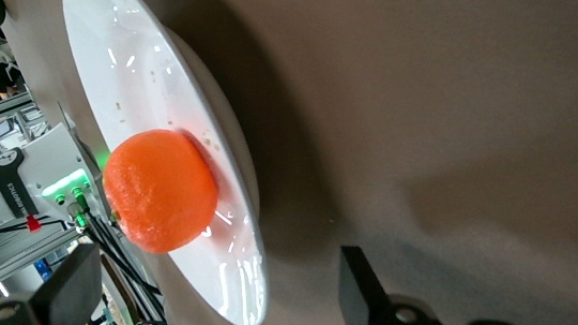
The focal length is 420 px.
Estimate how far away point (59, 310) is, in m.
0.12
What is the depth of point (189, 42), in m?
0.22
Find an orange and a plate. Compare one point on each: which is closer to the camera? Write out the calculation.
Orange: at (158, 183), depth ≈ 22.8 cm
Plate: at (139, 78), depth ≈ 28.3 cm
Compare the depths: 22.8 < 28.3
Closer: orange
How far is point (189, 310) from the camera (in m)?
0.53
